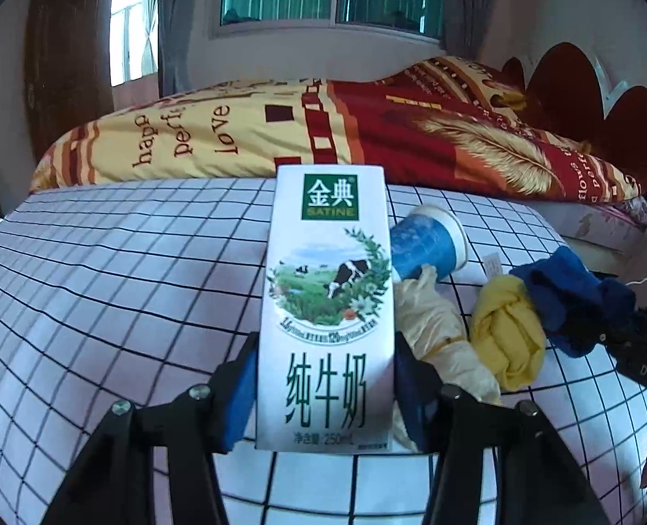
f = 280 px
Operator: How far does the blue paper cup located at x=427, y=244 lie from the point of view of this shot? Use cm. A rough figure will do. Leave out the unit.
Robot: 19
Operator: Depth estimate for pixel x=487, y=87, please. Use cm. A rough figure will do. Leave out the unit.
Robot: 93
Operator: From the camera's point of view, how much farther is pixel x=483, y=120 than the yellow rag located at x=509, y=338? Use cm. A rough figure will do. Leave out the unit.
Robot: 44
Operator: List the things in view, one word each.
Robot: Carton, gripper, cup, cloths, sheet, quilt, headboard, window, curtains
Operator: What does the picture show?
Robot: A milk carton stands between the jaws of a black gripper over a bed with a checked sheet, with a blue cup-like object, crumpled cloths and a patterned quilt behind it.
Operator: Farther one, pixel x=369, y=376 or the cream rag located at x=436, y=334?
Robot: cream rag located at x=436, y=334
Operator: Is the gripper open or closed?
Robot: The gripper is partly open, with its jaws on either side of a carton.
